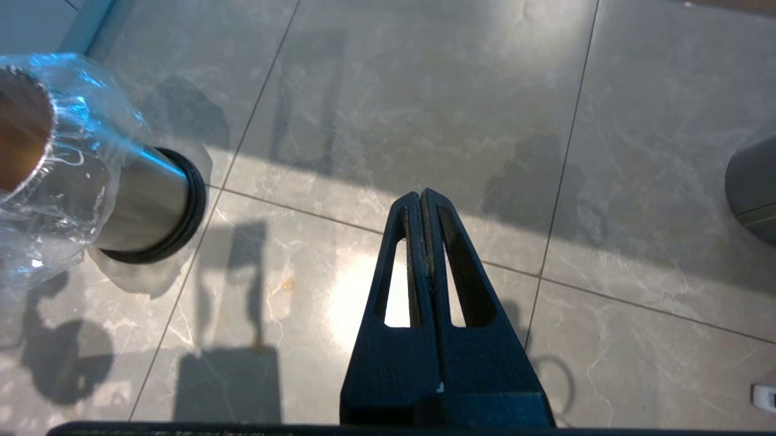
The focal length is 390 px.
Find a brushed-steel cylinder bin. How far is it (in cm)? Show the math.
Position in the image: (750, 174)
Edges: (750, 143), (750, 231)
Span in the image = 231 - 143 = 88 px
Actual span ≈ 14.3 cm
Distance from the camera = focal length · actual span / span in the image = 390 · 14.3 / 88 = 63.4 cm
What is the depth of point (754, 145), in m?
0.62
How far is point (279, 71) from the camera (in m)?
0.76
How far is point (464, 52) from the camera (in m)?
0.74
